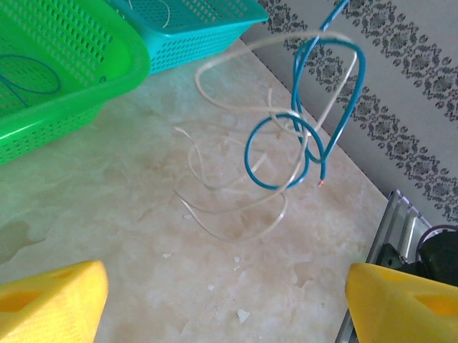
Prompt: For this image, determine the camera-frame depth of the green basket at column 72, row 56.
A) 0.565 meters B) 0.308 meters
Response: B)

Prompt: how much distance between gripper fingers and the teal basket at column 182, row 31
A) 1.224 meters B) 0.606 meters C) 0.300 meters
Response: C)

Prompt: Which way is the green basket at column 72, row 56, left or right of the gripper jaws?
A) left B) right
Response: A)

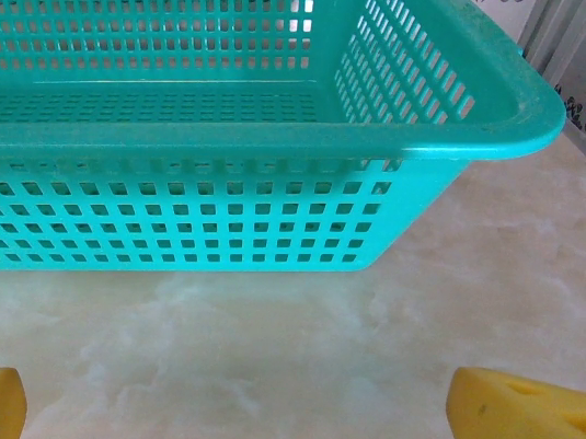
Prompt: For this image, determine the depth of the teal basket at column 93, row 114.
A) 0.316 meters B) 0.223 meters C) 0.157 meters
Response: A)

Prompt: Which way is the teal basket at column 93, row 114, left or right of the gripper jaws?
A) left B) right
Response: A)

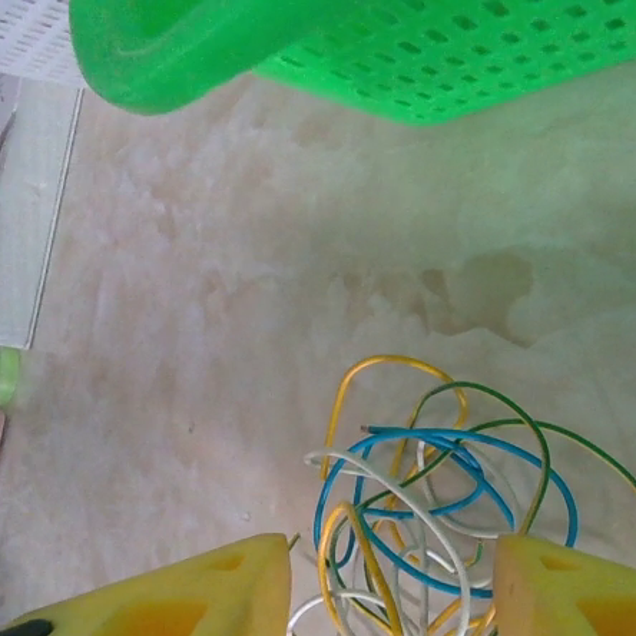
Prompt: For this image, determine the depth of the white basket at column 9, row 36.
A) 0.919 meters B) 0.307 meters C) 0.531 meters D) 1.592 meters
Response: B)

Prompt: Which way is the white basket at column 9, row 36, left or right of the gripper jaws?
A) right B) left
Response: B)

